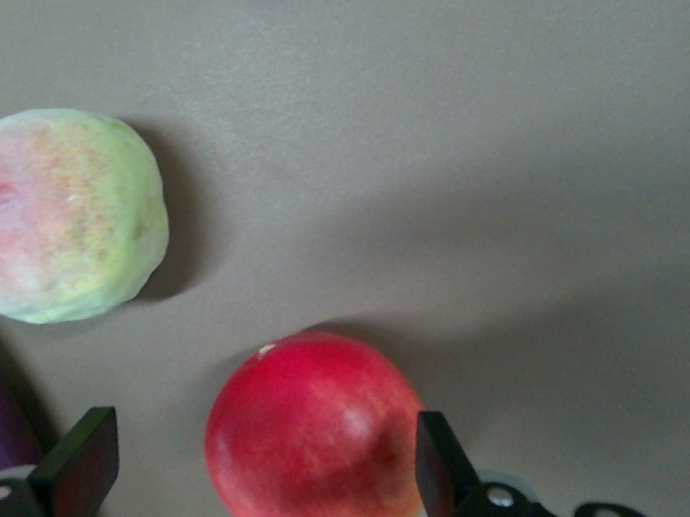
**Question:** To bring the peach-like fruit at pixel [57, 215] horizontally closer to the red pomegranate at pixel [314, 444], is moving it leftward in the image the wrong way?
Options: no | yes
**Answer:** yes

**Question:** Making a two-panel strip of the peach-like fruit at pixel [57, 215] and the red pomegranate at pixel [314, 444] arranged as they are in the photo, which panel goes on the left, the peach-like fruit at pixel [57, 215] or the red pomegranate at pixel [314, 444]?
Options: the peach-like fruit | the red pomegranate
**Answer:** the peach-like fruit

